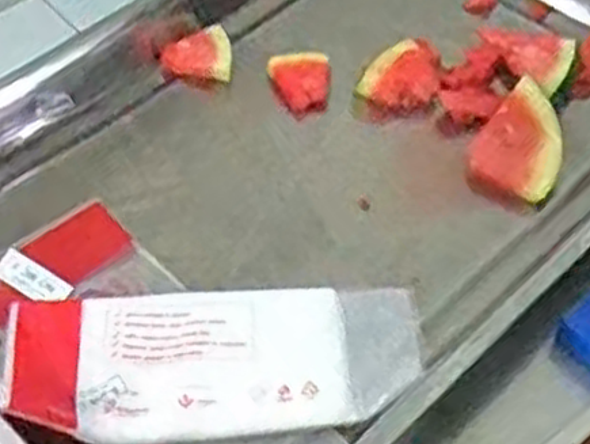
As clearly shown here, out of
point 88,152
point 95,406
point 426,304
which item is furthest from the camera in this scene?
point 88,152

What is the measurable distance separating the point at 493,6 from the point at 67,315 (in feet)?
1.441

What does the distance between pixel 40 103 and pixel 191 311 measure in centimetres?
21.5

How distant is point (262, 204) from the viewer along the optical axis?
67.6 centimetres

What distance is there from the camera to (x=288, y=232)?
65.9cm

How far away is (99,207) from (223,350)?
0.155 m

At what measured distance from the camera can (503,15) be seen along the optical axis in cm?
79.7

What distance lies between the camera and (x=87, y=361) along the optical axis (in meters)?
0.576

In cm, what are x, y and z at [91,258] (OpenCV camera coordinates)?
(-14.1, 2.5, 64.4)

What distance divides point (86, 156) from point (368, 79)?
0.225m

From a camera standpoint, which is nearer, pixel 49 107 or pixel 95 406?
pixel 95 406

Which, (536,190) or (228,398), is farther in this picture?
(536,190)

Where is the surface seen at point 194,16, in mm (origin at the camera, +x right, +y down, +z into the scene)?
(-85, -174, 796)

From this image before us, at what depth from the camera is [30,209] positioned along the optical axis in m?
0.665

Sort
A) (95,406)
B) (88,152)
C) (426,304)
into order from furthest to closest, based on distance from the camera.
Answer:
(88,152)
(426,304)
(95,406)

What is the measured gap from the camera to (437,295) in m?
0.622

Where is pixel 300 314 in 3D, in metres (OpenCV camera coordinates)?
(0.004, 0.060, 0.605)

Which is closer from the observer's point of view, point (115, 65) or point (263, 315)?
point (263, 315)

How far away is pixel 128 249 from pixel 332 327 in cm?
15.6

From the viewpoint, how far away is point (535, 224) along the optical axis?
0.653m

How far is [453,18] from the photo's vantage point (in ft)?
2.628

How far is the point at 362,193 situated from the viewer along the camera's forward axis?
681 mm

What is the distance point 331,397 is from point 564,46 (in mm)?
341
